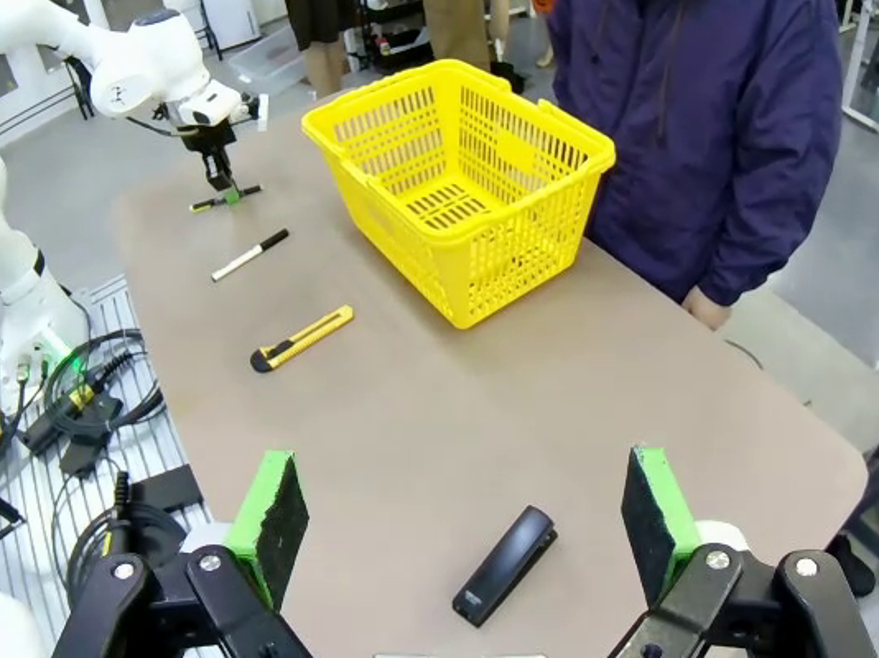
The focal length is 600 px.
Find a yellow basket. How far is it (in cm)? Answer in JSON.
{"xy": [458, 181], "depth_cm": 93.5}
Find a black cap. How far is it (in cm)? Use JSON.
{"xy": [277, 239], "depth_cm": 87.9}
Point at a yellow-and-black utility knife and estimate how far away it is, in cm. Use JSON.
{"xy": [303, 339], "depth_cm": 72.5}
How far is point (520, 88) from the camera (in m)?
3.028
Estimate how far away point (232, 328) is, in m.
0.762
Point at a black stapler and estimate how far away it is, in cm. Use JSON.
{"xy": [506, 563], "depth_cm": 47.6}
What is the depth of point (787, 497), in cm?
52.3
